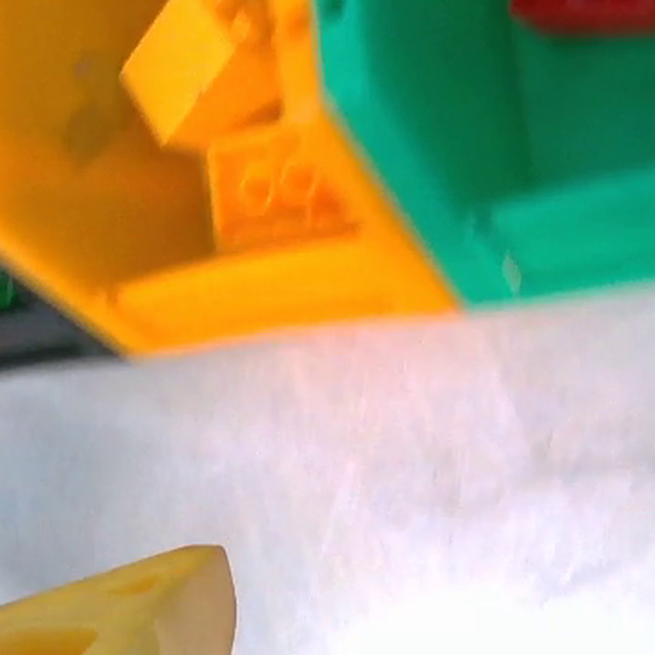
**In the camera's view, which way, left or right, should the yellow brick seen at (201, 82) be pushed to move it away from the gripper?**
Left.

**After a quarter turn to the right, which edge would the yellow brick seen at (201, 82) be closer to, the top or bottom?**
Top.

